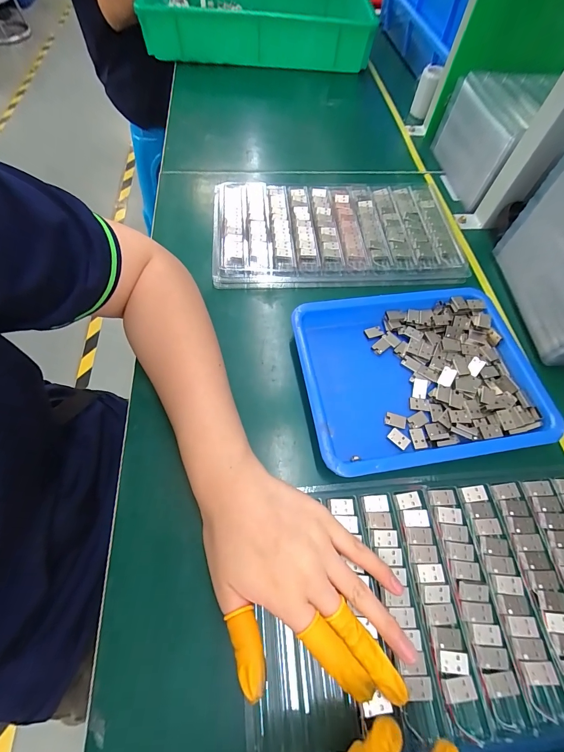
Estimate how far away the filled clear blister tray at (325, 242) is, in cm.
40.4
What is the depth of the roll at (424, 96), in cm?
54.4
